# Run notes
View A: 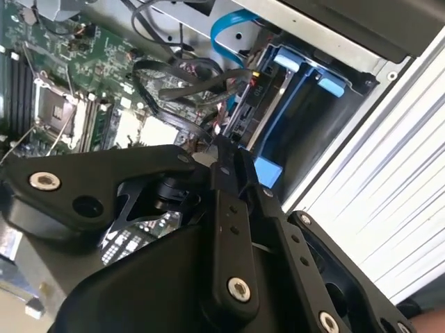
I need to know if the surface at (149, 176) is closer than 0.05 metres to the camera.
No.
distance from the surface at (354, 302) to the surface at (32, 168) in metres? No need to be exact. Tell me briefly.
Roughly 0.10 metres.
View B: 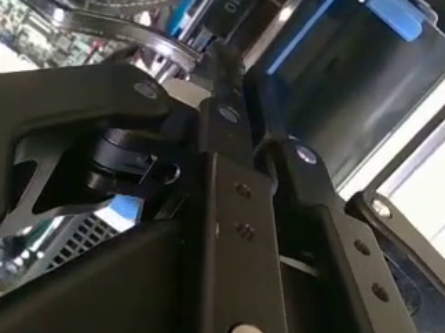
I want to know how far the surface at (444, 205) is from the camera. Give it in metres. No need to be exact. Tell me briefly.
0.34 metres from the camera.
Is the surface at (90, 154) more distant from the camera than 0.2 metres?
No.
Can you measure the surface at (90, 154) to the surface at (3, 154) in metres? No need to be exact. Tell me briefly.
Roughly 0.03 metres in a straight line.
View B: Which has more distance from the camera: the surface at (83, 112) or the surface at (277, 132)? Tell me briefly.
Farther: the surface at (277, 132)
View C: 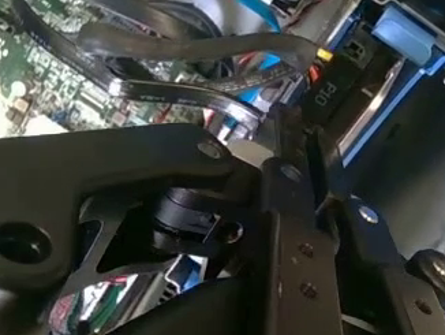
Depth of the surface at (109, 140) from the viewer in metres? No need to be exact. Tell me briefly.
Close to 0.10 metres.
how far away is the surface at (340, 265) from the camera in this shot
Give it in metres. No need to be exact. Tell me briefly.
I'd estimate 0.11 metres.
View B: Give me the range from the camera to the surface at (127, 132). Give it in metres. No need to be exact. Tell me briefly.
Looks like 0.11 metres.
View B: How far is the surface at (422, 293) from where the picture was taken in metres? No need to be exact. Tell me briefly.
0.11 metres, roughly.
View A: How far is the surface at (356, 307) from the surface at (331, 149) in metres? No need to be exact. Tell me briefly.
About 0.11 metres apart.
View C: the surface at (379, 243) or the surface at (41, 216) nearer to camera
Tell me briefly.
The surface at (41, 216) is closer to the camera.
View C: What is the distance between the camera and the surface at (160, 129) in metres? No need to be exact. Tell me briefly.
Maybe 0.11 metres.
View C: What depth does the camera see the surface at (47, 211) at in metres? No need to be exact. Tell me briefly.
Looks like 0.08 metres.
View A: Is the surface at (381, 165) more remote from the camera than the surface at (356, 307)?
Yes.
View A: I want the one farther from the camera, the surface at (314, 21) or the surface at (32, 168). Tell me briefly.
It's the surface at (314, 21).
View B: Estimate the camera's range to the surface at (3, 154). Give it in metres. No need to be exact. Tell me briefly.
0.08 metres.
